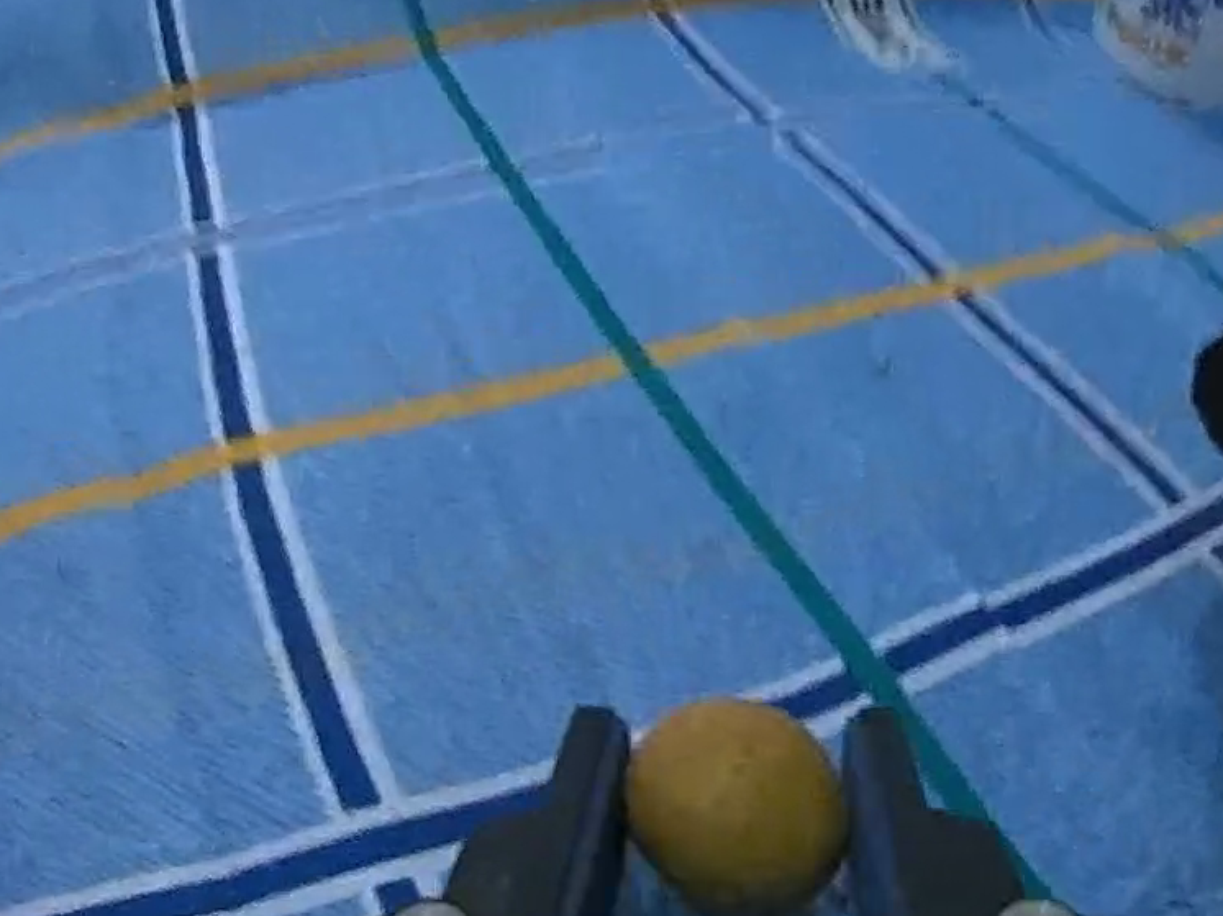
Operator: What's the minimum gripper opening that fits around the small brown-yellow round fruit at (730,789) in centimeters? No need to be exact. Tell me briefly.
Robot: It's about 3 centimetres across.
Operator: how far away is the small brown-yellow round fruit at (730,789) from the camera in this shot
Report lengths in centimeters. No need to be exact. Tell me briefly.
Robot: I'd estimate 10 centimetres.
